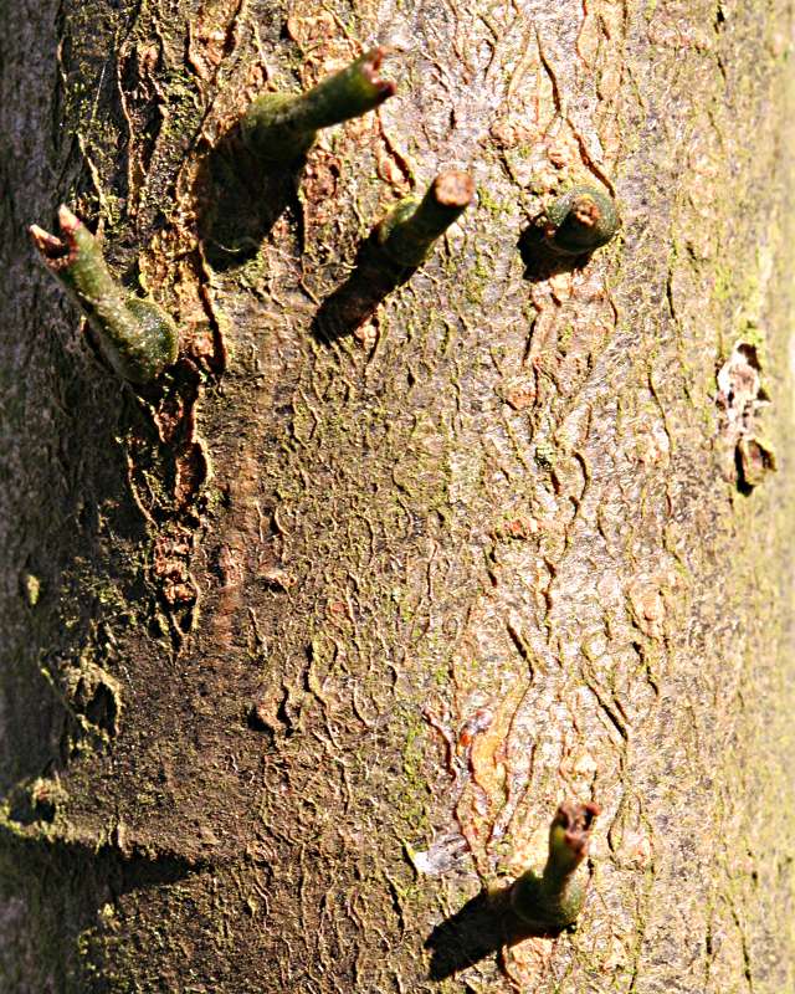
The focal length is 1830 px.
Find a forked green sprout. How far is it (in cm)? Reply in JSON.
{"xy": [108, 302], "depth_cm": 25.5}
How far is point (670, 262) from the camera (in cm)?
27.9
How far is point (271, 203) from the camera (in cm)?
26.3
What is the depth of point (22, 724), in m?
0.299
